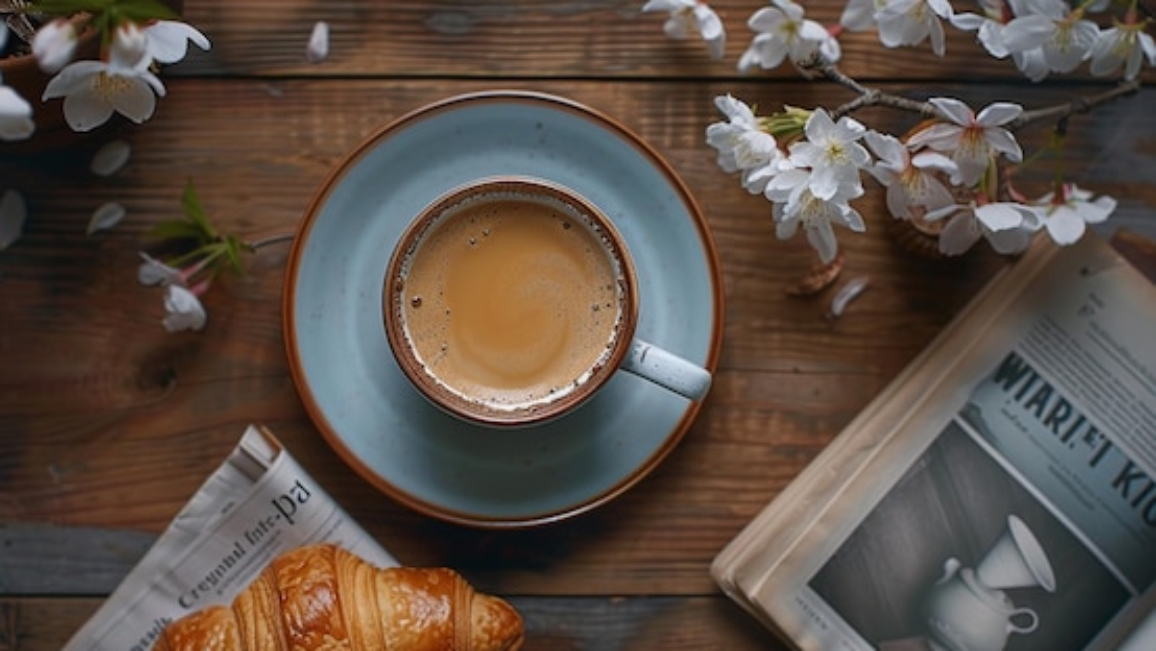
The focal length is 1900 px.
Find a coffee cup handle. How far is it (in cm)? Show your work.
Position in the image: (666, 370)
Opposite edges: (627, 353), (708, 389)
Apparent span = √((708 - 627)² + (389 - 353)²) = 89 px
Real span ≈ 3.0 cm
Distance from the camera = focal length × real span / apparent span = 1900 × 3.0 / 89 = 64.0 cm
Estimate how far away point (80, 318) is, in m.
0.707
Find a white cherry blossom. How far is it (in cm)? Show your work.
Position in the image: (109, 84)
Opposite edges: (63, 107), (151, 59)
Apparent span = √((151 - 63)² + (107 - 59)²) = 100 px
Real span ≈ 3.2 cm
Distance from the camera = focal length × real span / apparent span = 1900 × 3.2 / 100 = 60.8 cm
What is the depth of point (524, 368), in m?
0.667
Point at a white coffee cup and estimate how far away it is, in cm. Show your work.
Position in the image: (520, 305)
Opposite edges: (391, 259), (708, 372)
Apparent span = √((708 - 391)² + (372 - 259)²) = 337 px
Real span ≈ 11.8 cm
Distance from the camera = focal length × real span / apparent span = 1900 × 11.8 / 337 = 66.5 cm
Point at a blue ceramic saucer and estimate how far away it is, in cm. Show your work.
Position in the image: (364, 351)
Opposite edges: (401, 501), (589, 109)
Apparent span = √((589 - 401)² + (501 - 109)²) = 435 px
Real span ≈ 15.5 cm
Distance from the camera = focal length × real span / apparent span = 1900 × 15.5 / 435 = 67.7 cm
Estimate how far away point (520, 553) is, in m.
0.702
